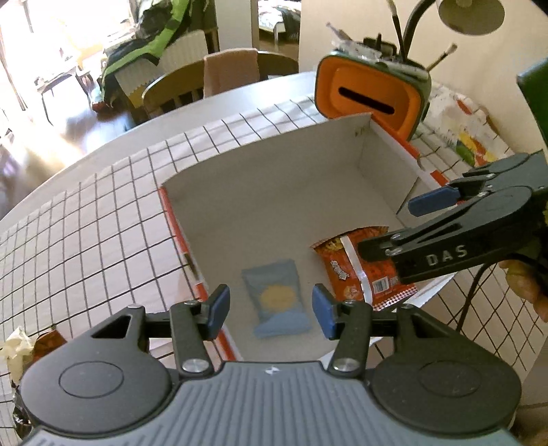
How far back from the lens is the point at (186,56)? (Unit: inches) Roughly is fine. Just the number.
57
Locate the table with one point.
(102,151)
I need to know: is the open white cardboard box near (274,164) over 5 inches from the camera? Reply YES or NO.
YES
Based on this photo, what's the distance between the point at (272,176) and the red snack packet near (356,271)? (Unit: inches) Roughly is fine. Just the number.
6
Give the pixel coordinates of the blue snack packet.
(277,302)
Say whether the point at (133,95) is located less than 80 inches from the camera that shot this. Reply YES or NO.
YES
